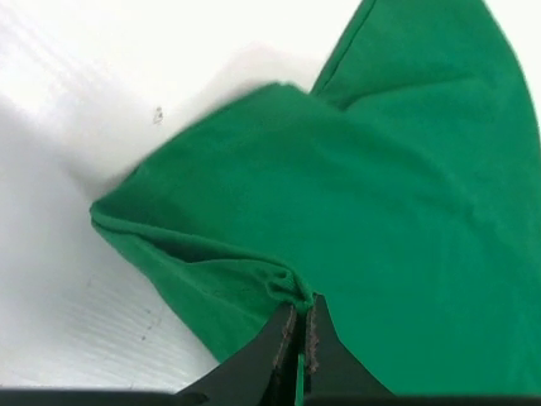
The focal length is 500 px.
[request] 500 mm — is pixel (319, 81) closer than that to the camera? Return a boolean.
[reply] true
[request] camera to pixel (90, 339) distance pls
Use a full sentence.
[reply] The distance from the camera to pixel (90, 339) is 234 mm.
[request] Is pixel (463, 281) nearer to the camera than pixel (123, 111), or the other way round? Use a full sentence.
[reply] Of pixel (123, 111) and pixel (463, 281), nearest the camera position is pixel (123, 111).
[request] What's the distance from my viewpoint to pixel (218, 214)? Use a full sentence.
[reply] The camera is separated from pixel (218, 214) by 250 mm.
